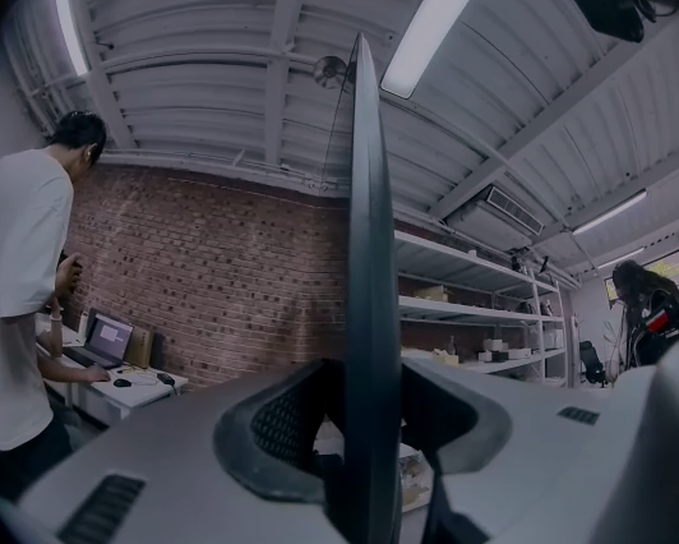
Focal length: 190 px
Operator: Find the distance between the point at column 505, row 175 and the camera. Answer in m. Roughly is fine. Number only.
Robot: 1.5
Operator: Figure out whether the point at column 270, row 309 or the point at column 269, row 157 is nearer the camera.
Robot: point at column 270, row 309
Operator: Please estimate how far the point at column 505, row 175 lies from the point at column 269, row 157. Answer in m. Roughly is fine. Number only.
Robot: 2.5
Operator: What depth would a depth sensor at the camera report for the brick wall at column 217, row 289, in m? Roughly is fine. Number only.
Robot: 1.4
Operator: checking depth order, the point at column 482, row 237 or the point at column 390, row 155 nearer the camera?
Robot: point at column 390, row 155
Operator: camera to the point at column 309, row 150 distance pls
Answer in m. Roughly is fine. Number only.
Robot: 1.7
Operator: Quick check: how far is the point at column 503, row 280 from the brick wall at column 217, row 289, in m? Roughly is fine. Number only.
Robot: 2.7
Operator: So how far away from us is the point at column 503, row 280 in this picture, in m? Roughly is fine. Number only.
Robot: 1.6
